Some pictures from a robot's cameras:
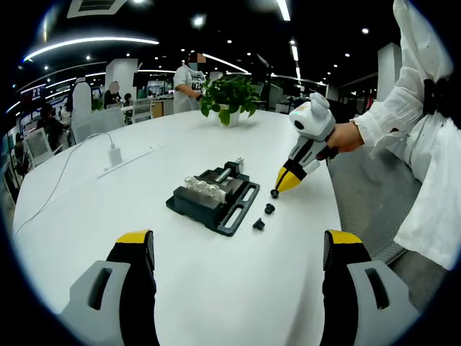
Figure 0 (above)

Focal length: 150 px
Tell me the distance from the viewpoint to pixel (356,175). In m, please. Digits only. 0.310
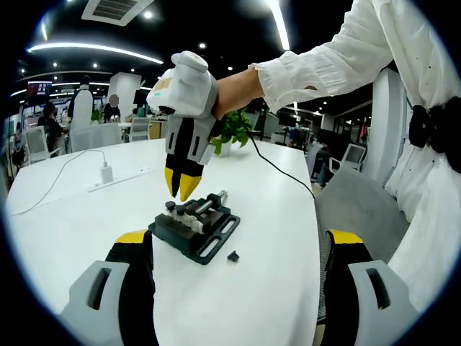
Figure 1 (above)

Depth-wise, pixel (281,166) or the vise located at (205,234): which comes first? vise located at (205,234)
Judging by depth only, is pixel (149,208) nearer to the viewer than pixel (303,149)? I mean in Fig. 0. Yes
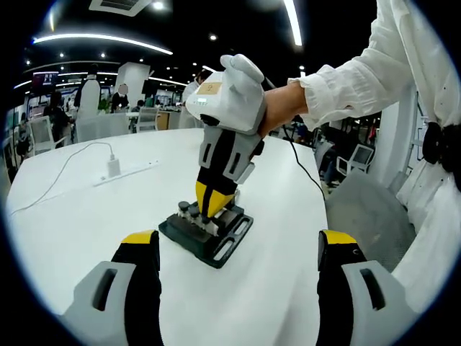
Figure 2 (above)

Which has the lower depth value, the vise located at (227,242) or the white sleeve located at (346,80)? white sleeve
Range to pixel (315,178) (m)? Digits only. 0.681
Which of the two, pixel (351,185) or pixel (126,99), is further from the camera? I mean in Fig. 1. pixel (126,99)
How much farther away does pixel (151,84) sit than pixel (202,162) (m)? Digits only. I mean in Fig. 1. 4.577
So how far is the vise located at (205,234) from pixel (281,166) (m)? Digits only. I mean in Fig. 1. 0.703
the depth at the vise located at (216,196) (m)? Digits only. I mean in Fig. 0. 0.229
